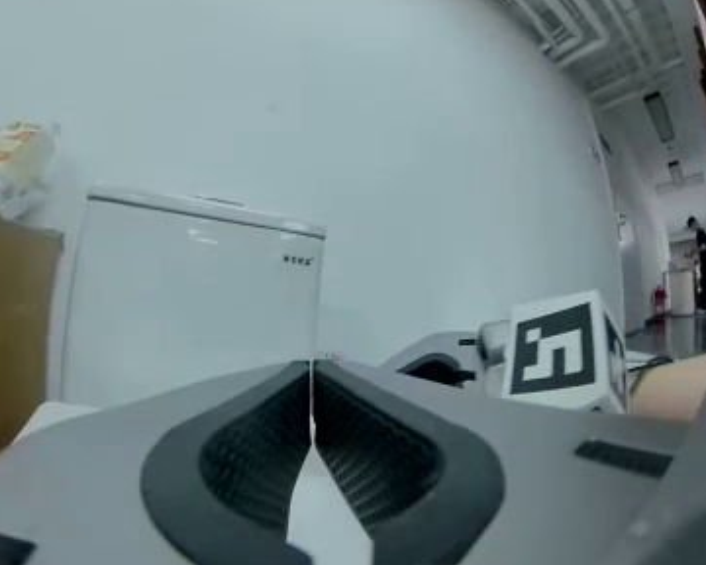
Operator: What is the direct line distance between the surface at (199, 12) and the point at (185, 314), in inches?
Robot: 30.6
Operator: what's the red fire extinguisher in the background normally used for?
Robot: it's used for putting out small fires.
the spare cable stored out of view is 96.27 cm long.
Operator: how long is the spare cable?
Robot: 96.27 cm
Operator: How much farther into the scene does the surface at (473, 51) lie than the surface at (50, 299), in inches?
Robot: 29.8
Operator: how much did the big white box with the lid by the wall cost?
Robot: can't tell from the photo
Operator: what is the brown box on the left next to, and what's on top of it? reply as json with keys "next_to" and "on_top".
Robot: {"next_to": "white box-shaped appliance with a lid", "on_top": "crumpled plastic bag"}
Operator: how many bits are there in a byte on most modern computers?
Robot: eight bits
